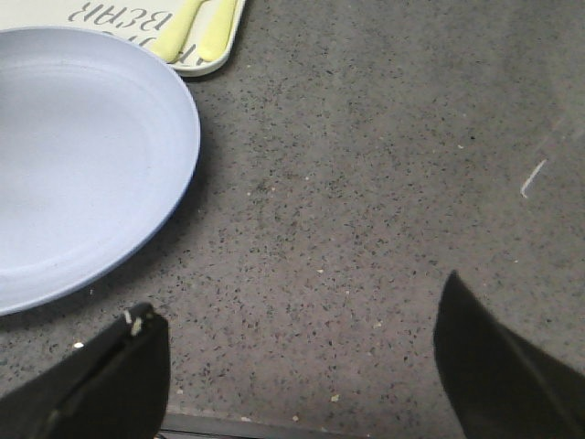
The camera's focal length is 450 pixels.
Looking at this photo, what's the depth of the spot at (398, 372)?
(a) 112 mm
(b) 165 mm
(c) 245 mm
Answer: c
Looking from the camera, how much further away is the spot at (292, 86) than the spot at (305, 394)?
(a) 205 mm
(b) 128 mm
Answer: b
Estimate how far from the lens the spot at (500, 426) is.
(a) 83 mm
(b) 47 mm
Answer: a
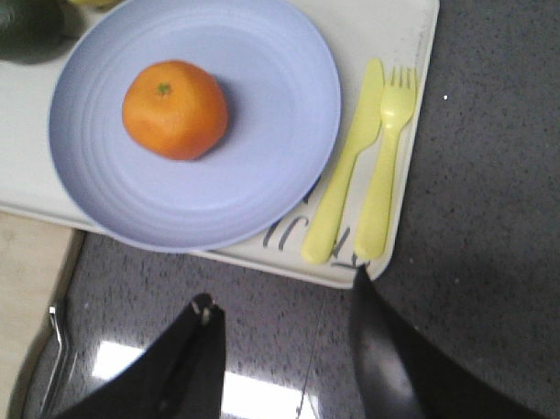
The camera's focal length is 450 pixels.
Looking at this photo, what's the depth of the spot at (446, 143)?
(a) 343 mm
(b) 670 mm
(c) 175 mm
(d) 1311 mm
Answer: a
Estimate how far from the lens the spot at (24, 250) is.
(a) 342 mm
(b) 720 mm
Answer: a
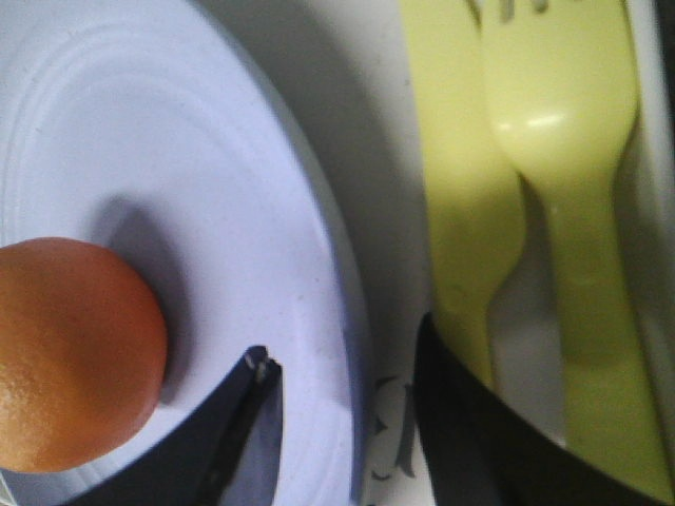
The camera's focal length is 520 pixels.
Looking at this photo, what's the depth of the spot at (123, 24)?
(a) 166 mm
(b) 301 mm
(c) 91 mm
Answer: a
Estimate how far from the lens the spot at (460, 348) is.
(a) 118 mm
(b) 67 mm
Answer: a
